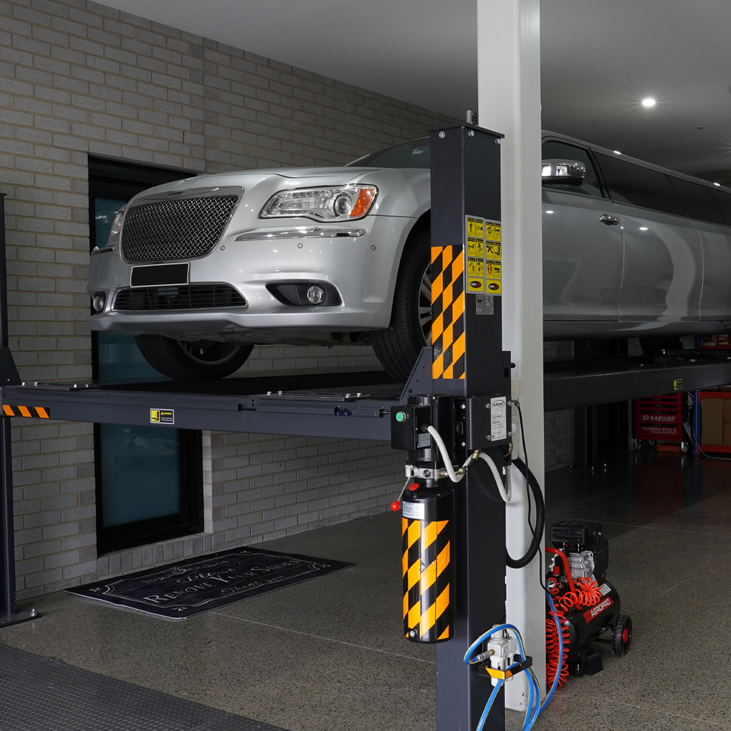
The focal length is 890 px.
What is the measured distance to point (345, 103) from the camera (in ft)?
23.0

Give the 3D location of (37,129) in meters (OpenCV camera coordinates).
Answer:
(-1.83, -1.32, 5.09)

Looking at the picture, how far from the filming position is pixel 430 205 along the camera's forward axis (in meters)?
3.45

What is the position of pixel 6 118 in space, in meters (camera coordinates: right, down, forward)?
(-1.95, -1.34, 4.94)

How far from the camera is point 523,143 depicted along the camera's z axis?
3328mm

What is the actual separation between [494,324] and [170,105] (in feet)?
11.8

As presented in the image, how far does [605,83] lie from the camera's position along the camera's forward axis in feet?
21.9

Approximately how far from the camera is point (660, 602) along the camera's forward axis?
4.61 meters

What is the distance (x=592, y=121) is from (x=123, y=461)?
501 centimetres

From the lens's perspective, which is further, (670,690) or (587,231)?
(587,231)

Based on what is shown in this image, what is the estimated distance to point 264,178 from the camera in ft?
11.8

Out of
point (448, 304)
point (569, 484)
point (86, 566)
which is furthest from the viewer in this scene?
point (569, 484)

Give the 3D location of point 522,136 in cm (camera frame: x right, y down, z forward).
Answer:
(59, -86, 331)

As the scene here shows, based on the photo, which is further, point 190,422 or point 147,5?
point 147,5

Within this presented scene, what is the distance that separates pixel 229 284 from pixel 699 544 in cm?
400

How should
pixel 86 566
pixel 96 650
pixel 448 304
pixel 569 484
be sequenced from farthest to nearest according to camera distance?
pixel 569 484, pixel 86 566, pixel 96 650, pixel 448 304

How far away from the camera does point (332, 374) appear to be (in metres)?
5.53

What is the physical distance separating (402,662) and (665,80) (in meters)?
4.85

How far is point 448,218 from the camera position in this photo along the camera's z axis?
9.27ft

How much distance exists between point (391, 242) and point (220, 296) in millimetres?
716

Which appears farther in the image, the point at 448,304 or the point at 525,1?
the point at 525,1

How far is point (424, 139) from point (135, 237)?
1512mm

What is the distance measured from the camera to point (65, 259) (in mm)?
5219
